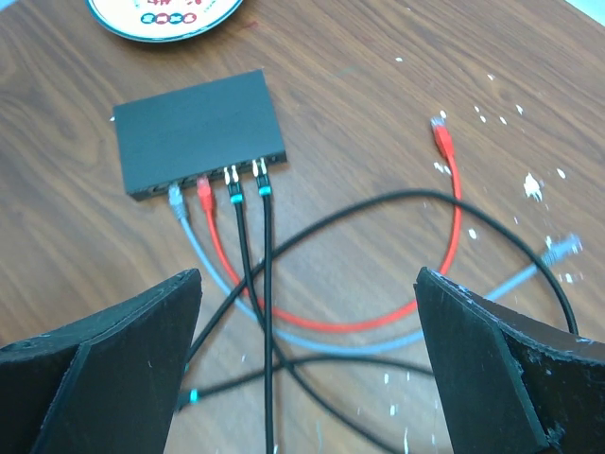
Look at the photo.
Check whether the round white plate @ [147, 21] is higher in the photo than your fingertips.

Yes.

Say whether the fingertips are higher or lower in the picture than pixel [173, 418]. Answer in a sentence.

In the picture, the fingertips appear higher than pixel [173, 418].

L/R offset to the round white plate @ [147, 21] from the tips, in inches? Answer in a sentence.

The lateral move that lines the hand up with the round white plate @ [147, 21] is 7.4 inches left.

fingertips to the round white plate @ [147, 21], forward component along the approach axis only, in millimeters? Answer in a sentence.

The axial distance from the jaws to the round white plate @ [147, 21] is 380 millimeters.

